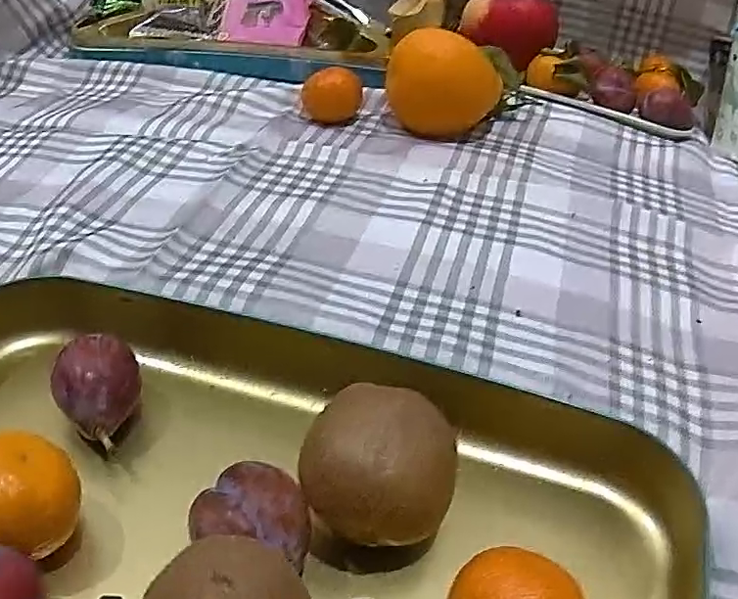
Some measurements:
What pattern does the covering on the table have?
The table covering has a plaid pattern of crossing grey and white stripes.
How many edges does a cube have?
A cube has 12 edges.
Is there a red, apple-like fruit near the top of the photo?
Yes, there is a red, apple-like fruit near the top.
Estimate how far from the lens the gold tray @ (595, 471) is. Use cm.
26.4 centimetres
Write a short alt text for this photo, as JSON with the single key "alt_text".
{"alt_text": "Assorted fruit on trays and on a checked tablecloth"}
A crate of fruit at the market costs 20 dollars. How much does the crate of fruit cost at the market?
The crate of fruit costs 20 dollars.
